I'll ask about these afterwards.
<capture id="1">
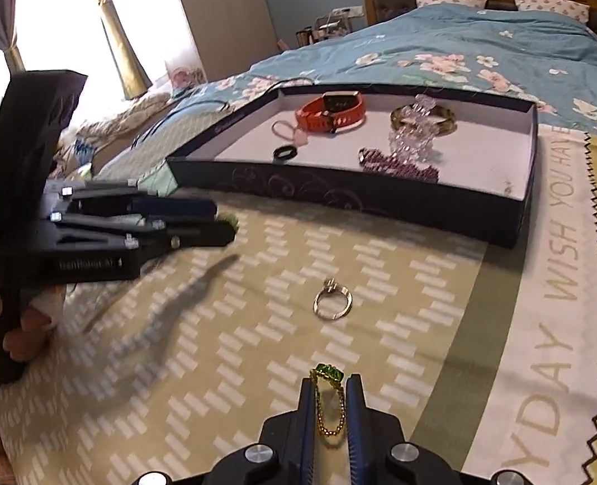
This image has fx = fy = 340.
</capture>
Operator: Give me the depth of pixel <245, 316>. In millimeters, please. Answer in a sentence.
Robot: That's 174 mm.
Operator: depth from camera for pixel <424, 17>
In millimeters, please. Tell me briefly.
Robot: About 1493 mm from the camera.
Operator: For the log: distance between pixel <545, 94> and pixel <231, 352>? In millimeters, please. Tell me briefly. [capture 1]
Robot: Close to 840 mm.
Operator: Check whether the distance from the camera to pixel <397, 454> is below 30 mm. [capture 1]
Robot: No
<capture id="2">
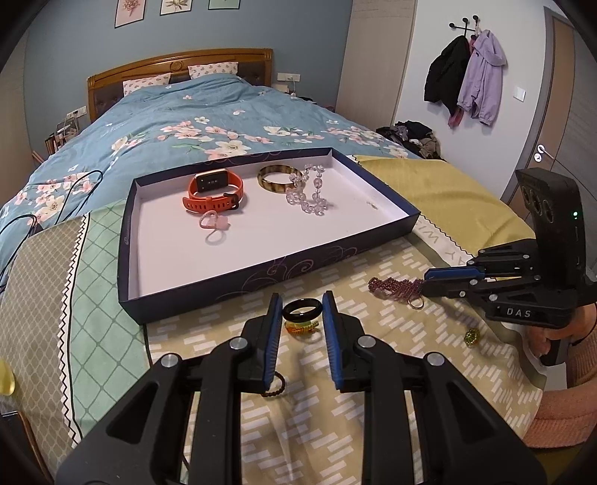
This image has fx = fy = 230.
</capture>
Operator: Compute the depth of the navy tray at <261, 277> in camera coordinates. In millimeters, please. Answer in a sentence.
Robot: It's 166 mm away.
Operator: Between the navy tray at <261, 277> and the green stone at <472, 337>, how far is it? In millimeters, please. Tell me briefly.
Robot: Looks like 192 mm.
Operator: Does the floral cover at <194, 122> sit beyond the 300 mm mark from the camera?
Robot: Yes
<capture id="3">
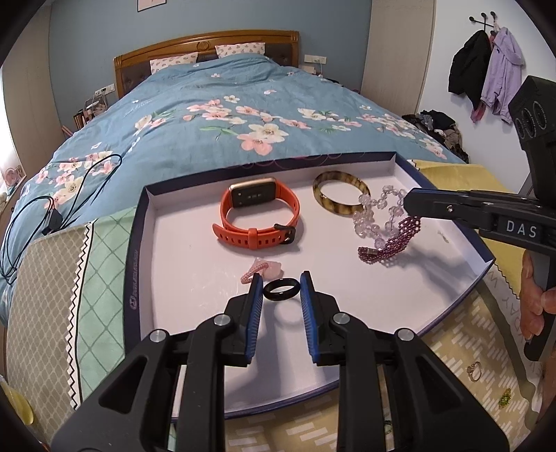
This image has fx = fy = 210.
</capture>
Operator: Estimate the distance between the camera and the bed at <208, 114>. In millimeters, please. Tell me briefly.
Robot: Depth: 491 mm.
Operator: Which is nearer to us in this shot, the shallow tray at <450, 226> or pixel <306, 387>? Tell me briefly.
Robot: Pixel <306, 387>, it seems.
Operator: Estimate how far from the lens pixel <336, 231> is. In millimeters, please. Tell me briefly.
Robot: 183 mm, roughly.
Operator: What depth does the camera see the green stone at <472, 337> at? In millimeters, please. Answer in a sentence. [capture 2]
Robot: I'd say 148 mm.
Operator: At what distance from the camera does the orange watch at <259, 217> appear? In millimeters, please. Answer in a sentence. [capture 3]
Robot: It's roughly 189 mm from the lens.
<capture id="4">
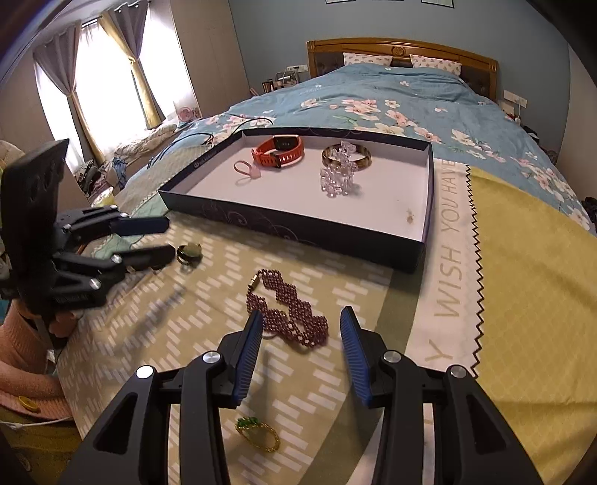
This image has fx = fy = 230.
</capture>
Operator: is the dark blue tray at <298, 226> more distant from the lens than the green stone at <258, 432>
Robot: Yes
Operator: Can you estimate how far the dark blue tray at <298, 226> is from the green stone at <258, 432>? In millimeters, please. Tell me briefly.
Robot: Roughly 143 mm.
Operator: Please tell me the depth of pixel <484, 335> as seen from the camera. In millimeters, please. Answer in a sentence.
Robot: I'd say 109 mm.
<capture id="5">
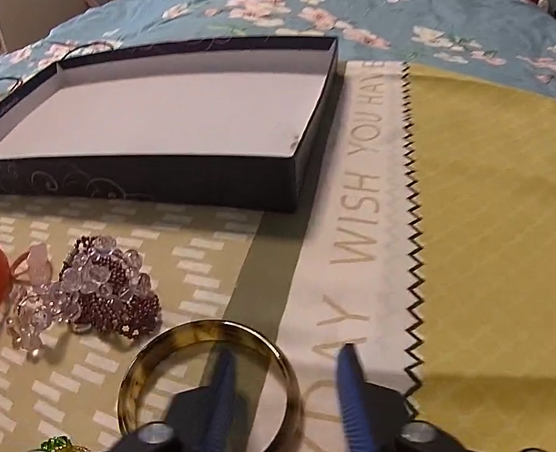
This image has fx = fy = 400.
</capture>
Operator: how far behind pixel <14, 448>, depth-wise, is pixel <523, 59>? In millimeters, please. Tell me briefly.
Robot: 513 mm more distance.
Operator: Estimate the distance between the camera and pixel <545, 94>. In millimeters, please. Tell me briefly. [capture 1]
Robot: Maybe 590 mm.
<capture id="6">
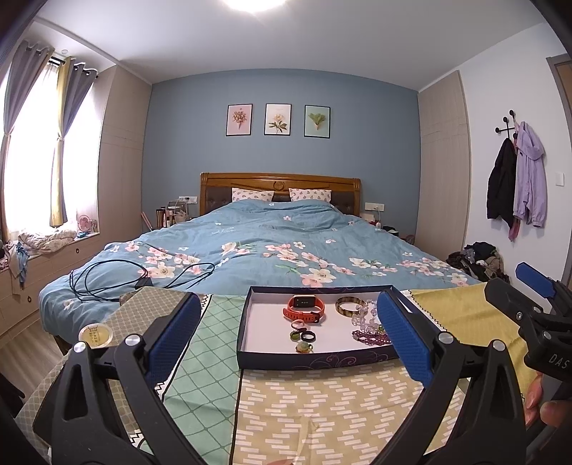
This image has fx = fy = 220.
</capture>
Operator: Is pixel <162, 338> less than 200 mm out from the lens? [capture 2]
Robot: Yes
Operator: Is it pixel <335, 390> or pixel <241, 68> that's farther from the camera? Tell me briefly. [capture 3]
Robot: Pixel <241, 68>, I'd say.
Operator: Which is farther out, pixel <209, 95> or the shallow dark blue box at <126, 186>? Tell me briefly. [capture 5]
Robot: Pixel <209, 95>, I'd say.
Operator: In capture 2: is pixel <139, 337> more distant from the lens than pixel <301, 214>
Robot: No
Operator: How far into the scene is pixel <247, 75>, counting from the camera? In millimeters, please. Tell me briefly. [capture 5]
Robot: Roughly 320 mm.
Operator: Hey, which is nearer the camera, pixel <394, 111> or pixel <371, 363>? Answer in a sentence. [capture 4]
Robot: It looks like pixel <371, 363> is nearer.
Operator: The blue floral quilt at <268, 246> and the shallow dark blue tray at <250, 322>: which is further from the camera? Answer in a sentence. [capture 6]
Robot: The blue floral quilt is further away.
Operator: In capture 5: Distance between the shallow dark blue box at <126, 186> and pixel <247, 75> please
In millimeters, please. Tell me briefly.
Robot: Looks like 167 mm.
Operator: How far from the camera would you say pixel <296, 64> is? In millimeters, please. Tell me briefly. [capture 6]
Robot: Estimated at 2050 mm.
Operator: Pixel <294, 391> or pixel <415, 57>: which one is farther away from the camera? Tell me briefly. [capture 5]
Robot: pixel <415, 57>
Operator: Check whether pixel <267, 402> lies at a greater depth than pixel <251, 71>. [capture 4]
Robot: No
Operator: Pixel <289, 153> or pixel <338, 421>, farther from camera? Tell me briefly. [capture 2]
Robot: Pixel <289, 153>, I'd say.
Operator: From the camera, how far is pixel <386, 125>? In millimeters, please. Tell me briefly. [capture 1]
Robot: 311 mm from the camera.
